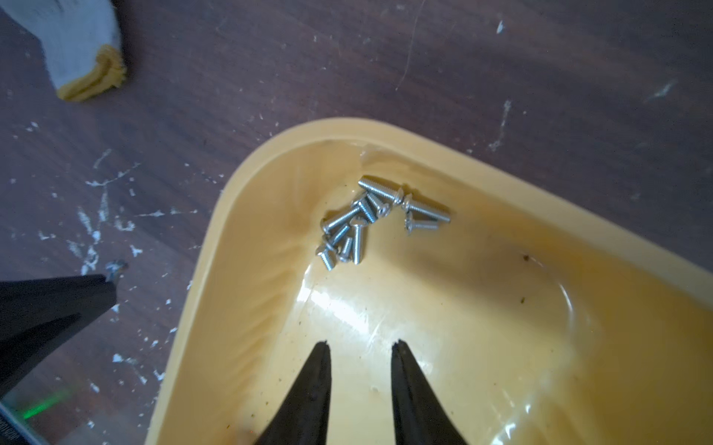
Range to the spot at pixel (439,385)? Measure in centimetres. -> 13.5 centimetres
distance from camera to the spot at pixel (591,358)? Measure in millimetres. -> 112 millimetres
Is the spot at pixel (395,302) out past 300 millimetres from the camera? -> nope
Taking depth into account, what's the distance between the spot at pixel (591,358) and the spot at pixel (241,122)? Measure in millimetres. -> 211 millimetres
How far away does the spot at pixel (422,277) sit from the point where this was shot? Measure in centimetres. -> 13.1 centimetres
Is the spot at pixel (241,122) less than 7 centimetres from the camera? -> nope
